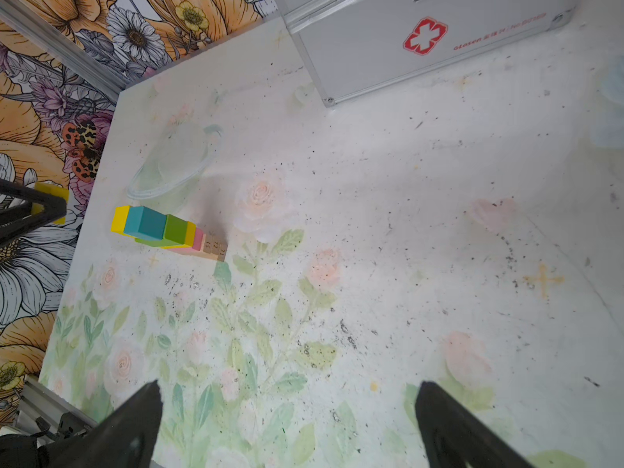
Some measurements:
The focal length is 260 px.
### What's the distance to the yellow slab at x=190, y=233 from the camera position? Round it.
13 inches

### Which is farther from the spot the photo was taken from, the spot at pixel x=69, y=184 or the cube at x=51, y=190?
the spot at pixel x=69, y=184

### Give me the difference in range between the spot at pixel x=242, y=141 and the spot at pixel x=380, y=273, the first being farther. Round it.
6 inches

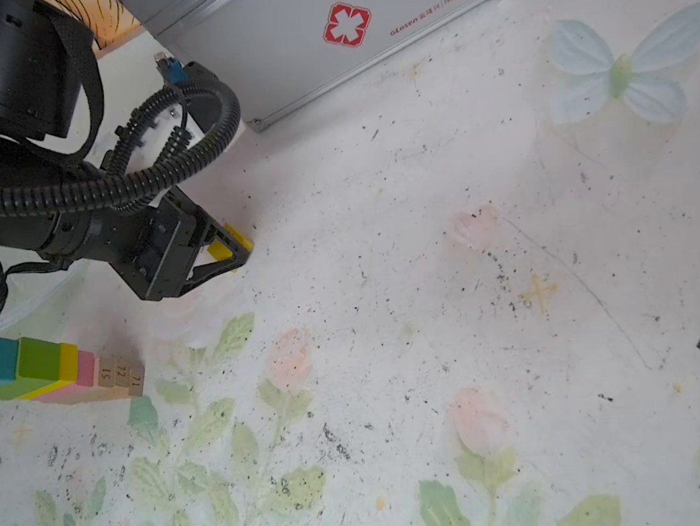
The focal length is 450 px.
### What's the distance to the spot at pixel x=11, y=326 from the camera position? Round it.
22 inches

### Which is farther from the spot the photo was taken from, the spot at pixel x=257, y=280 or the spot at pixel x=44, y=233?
the spot at pixel x=257, y=280

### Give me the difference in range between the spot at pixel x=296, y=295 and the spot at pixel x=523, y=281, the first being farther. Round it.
3 inches

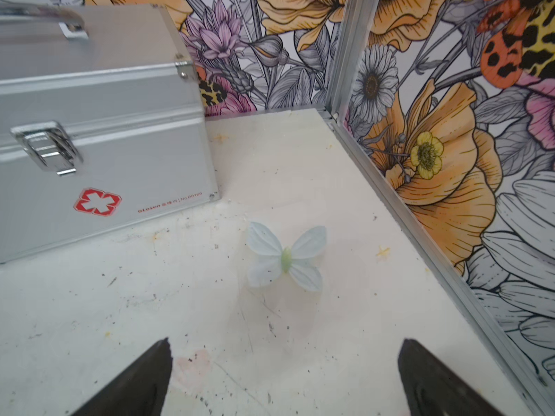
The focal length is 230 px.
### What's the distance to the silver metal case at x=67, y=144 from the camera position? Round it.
8 inches

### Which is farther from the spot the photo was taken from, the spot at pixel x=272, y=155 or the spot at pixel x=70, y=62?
the spot at pixel x=272, y=155

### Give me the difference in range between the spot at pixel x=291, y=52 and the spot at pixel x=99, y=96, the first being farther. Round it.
10 inches

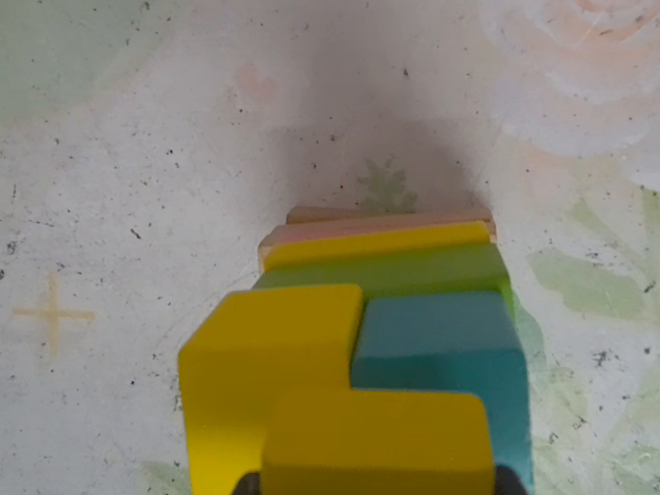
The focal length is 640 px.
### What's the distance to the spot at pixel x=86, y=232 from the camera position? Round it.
10 inches

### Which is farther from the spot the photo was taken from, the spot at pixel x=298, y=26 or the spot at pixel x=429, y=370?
the spot at pixel x=298, y=26

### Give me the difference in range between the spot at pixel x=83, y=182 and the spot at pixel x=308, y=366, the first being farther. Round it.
6 inches

